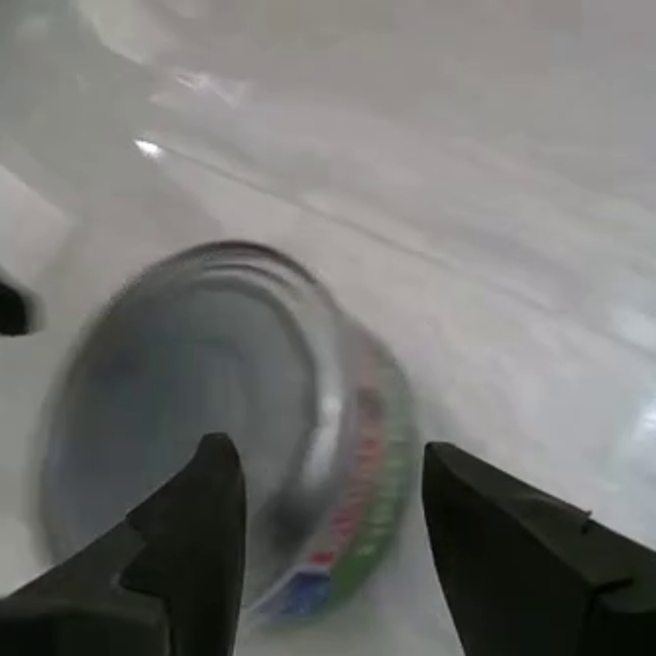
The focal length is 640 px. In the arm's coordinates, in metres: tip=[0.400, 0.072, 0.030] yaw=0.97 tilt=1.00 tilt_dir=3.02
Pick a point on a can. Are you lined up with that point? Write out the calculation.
Can: at (224, 350)
Where the gripper would land if lowered vertically: (355, 473)
Gap right in the image ≈ -0.024 m
Gap up in the image ≈ 0.028 m
Image right, in the arm's axes = (cos(yaw), sin(yaw)) = (cos(0.97), sin(0.97)) = (0.565, 0.825)
Image up, in the arm's axes = (-sin(yaw), cos(yaw)) = (-0.825, 0.565)
Move = gap right * image right + gap up * image up = -0.024 * (0.565, 0.825) + 0.028 * (-0.825, 0.565) = (-0.037, -0.004) m
Goal = tip + move = (0.400, 0.072) + (-0.037, -0.004) = (0.363, 0.068) m
Distance to move = sqrt((-0.037)^2 + (-0.004)^2) = 0.037 m
Lined up (within 0.02 m)? 0.037 >= 0.02, so no
